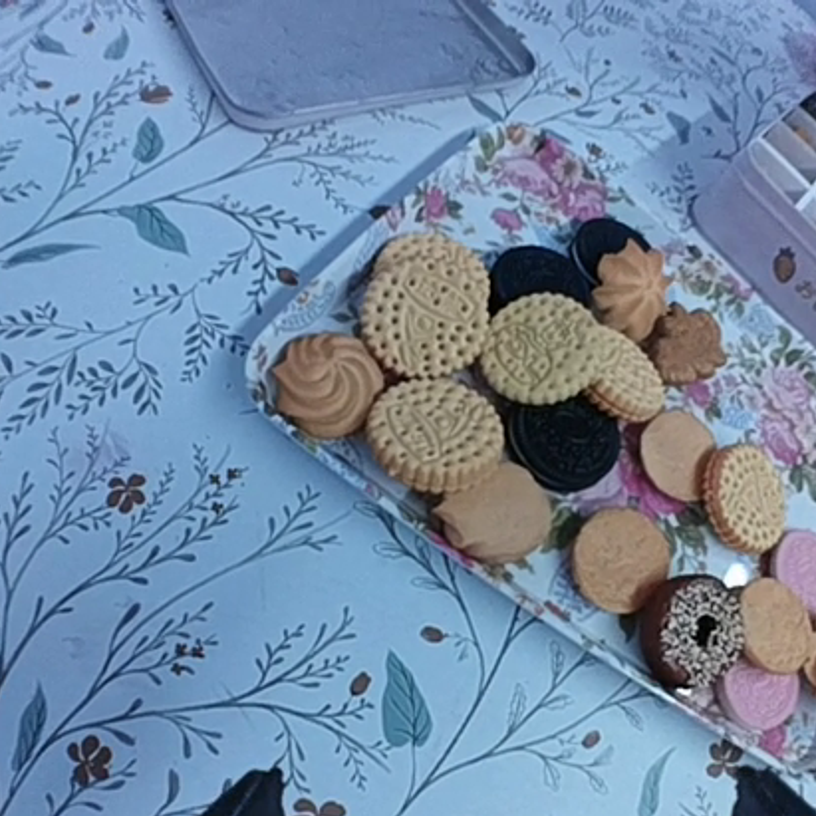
- Moving the shallow metal tin seen at x=282, y=60 toward the floral tray seen at x=517, y=187: is that a move to the left or to the right in this view?
= right
- Say the robot moves its gripper 70cm forward in the direction it's pointing. Would the fingertips end up past where they'd be level with the shallow metal tin seen at x=282, y=60?
= Yes
